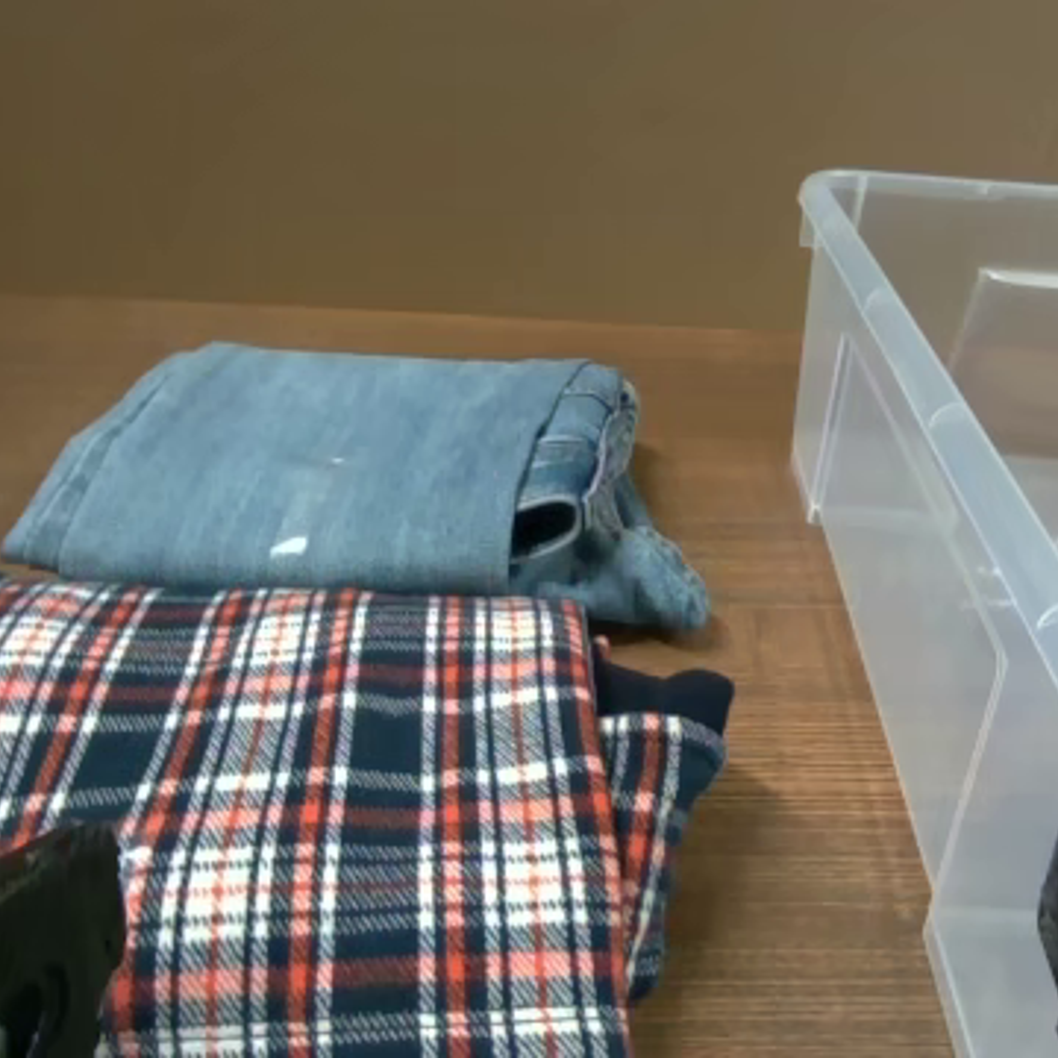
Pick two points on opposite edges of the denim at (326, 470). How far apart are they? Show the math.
Physical size ≈ 22.7 cm
Endpoints: (65, 448), (636, 496)
Apparent size = √((636 - 65)² + (496 - 448)²) = 573 px
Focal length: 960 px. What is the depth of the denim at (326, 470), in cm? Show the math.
Depth = focal length × physical size / apparent size = 960 × 22.7 / 573 = 38.0 cm
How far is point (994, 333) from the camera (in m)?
0.463
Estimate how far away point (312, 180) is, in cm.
56.5
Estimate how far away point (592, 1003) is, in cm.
20.8
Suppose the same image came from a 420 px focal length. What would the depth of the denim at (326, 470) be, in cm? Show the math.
Depth = focal length × physical size / apparent size = 420 × 22.7 / 573 = 16.6 cm
